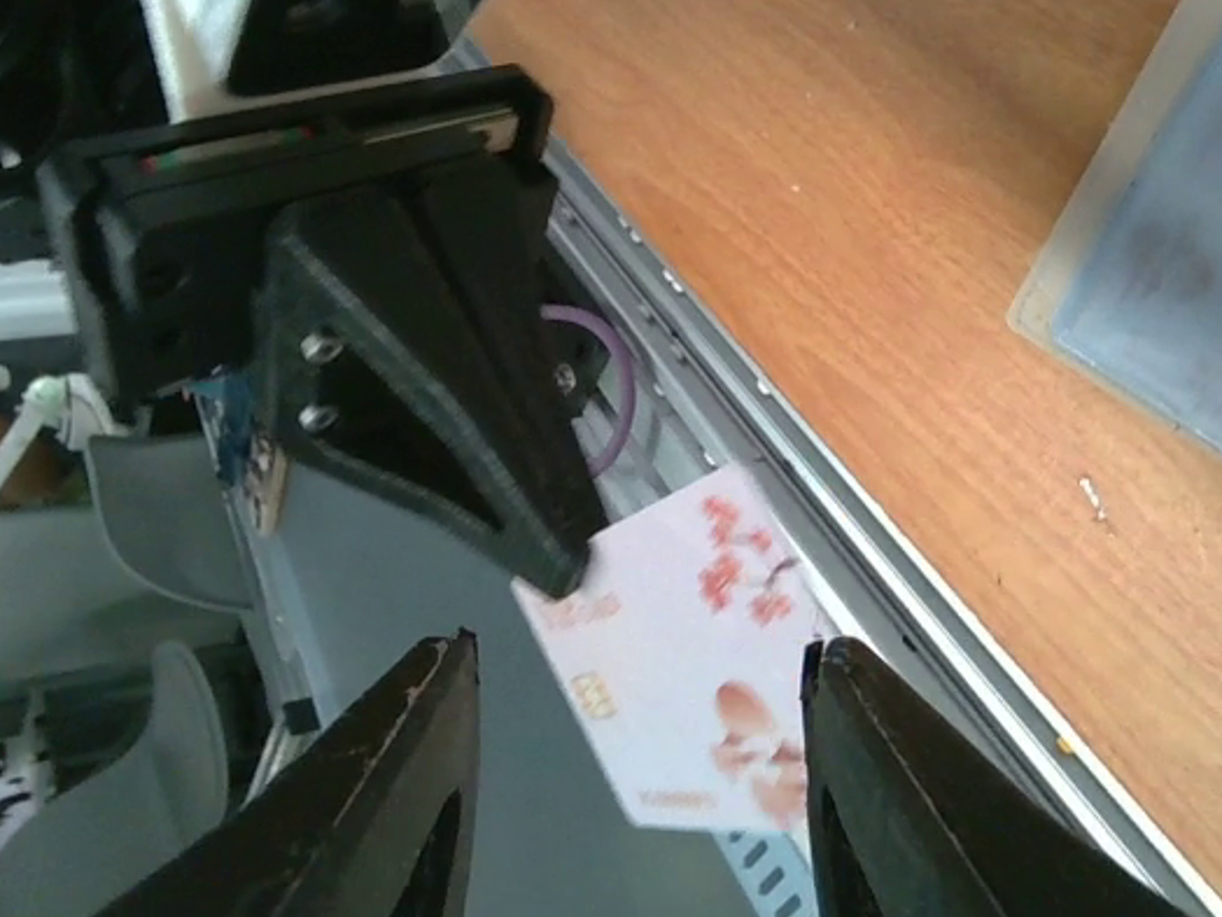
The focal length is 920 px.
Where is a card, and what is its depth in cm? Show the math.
Pixel: (684, 633)
Opposite edges: (627, 520), (785, 832)
Apparent span = √((785 - 627)² + (832 - 520)²) = 350 px
True span ≈ 5.2 cm
Depth = focal length × true span / apparent span = 920 × 5.2 / 350 = 13.7 cm
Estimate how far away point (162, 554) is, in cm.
92.9
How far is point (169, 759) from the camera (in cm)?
137.9
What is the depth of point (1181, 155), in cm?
23.1
